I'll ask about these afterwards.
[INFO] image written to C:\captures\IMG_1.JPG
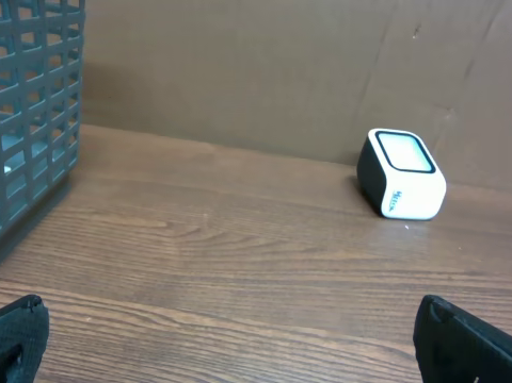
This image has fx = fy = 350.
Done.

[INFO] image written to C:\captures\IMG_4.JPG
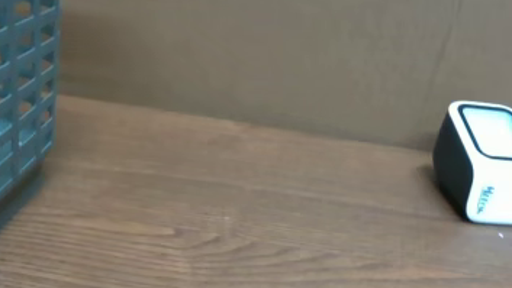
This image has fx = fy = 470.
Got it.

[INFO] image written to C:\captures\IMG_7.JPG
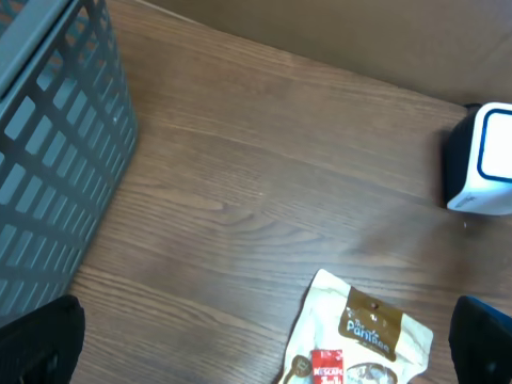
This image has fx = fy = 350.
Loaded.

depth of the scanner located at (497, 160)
Relative to the camera, the scanner located at (497, 160) sits at a depth of 39.9 centimetres.
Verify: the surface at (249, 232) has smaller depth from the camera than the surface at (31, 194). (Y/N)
N.
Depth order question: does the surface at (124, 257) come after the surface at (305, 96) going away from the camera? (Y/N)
N.
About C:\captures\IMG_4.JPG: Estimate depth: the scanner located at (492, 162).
Seen from the camera, the scanner located at (492, 162) lies at a depth of 46.3 centimetres.
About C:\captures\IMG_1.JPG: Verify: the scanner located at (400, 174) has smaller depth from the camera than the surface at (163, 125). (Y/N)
Y.
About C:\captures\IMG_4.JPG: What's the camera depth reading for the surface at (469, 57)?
The image puts the surface at (469, 57) at a depth of 57.9 centimetres.
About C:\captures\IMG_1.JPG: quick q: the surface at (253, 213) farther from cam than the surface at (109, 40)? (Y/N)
N.
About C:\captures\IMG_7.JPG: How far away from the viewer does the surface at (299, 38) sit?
Measured from the camera, the surface at (299, 38) is 49.8 centimetres away.
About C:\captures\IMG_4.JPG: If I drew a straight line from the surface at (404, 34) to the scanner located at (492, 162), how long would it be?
distance from the surface at (404, 34) to the scanner located at (492, 162) is roughly 19.7 centimetres
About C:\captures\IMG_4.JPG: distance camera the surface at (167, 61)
From the lens, the surface at (167, 61) is about 63.1 centimetres away.
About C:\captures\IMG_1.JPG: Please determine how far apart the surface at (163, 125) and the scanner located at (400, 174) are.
In the real scene, the surface at (163, 125) and the scanner located at (400, 174) are separated by 40.4 centimetres, point to point.
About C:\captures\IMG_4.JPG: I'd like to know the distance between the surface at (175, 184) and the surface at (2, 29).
The Euclidean distance from the surface at (175, 184) to the surface at (2, 29) measures 21.7 centimetres.
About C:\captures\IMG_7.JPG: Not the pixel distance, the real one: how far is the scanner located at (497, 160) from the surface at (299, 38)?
The scanner located at (497, 160) and the surface at (299, 38) sit about 30.5 centimetres from each other.
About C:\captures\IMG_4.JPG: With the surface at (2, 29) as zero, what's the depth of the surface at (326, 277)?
The camera's distance to the surface at (326, 277) is greater than its distance to the surface at (2, 29) by 6.9 centimetres.
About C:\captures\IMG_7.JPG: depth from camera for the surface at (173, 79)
The surface at (173, 79) sits 48.8 centimetres from the camera.
